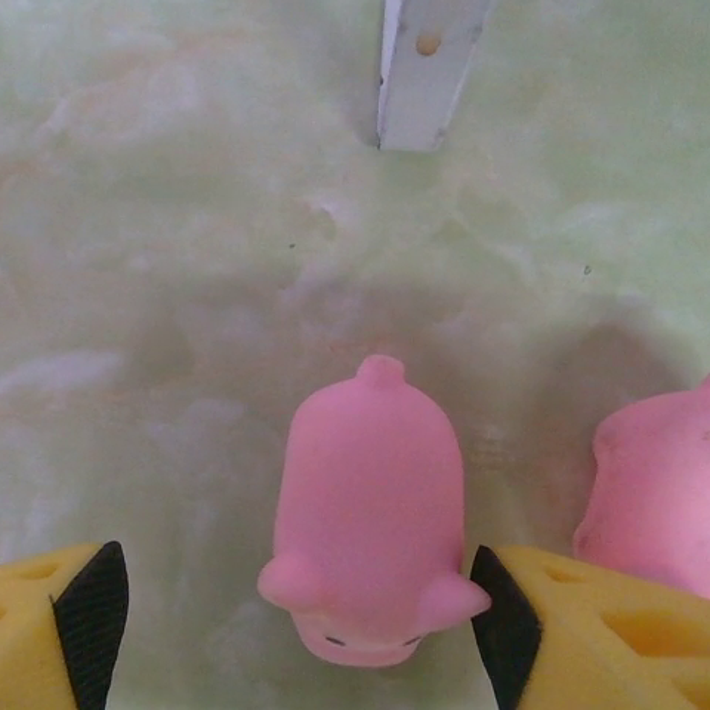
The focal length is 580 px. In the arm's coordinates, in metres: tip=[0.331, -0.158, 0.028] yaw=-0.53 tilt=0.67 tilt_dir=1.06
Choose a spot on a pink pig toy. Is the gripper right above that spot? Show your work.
Pink pig toy: pixel (363, 570)
Going straight down, the gripper lands at: (299, 536)
Offset right in the image ≈ 0.010 m
Offset up in the image ≈ -0.003 m
Image right, in the arm's axes = (cos(yaw), sin(yaw)) = (cos(-0.53), sin(-0.53)) = (0.863, -0.506)
Image up, in the arm's axes = (-sin(yaw), cos(yaw)) = (0.506, 0.863)
Move = offset right × image right + offset up × image up = 0.010 × (0.863, -0.506) + (-0.003) × (0.506, 0.863) = (0.007, -0.008) m
New position = tip + move = (0.331, -0.158) + (0.007, -0.008) = (0.338, -0.166) m
Length of the move = √(0.007² + (-0.008)²) = 0.011 m
Lined up (within 0.02 m)? 0.011 < 0.02, so yes
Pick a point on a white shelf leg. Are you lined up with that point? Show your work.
White shelf leg: pixel (429, 40)
Going straight down, the gripper lands at: (299, 536)
Offset right in the image ≈ 0.019 m
Offset up in the image ≈ 0.071 m
Image right, in the arm's axes = (cos(yaw), sin(yaw)) = (cos(-0.53), sin(-0.53)) = (0.863, -0.506)
Image up, in the arm's axes = (-sin(yaw), cos(yaw)) = (0.506, 0.863)
Move = offset right × image right + offset up × image up = 0.019 × (0.863, -0.506) + 0.071 × (0.506, 0.863) = (0.052, 0.052) m
New position = tip + move = (0.331, -0.158) + (0.052, 0.052) = (0.383, -0.106) m
Length of the move = √(0.052² + 0.052²) = 0.074 m
Lined up (within 0.02 m)? 0.074 ≥ 0.02, so no
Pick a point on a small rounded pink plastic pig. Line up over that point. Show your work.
Small rounded pink plastic pig: pixel (675, 516)
Going straight down, the gripper lands at: (299, 536)
Offset right in the image ≈ 0.055 m
Offset up in the image ≈ 0.005 m
Image right, in the arm's axes = (cos(yaw), sin(yaw)) = (cos(-0.53), sin(-0.53)) = (0.863, -0.506)
Image up, in the arm's axes = (-sin(yaw), cos(yaw)) = (0.506, 0.863)
Move = offset right × image right + offset up × image up = 0.055 × (0.863, -0.506) + 0.005 × (0.506, 0.863) = (0.050, -0.024) m
New position = tip + move = (0.331, -0.158) + (0.050, -0.024) = (0.381, -0.182) m
Length of the move = √(0.050² + (-0.024)²) = 0.055 m
Lined up already (within 0.02 m)? 0.055 ≥ 0.02, so no
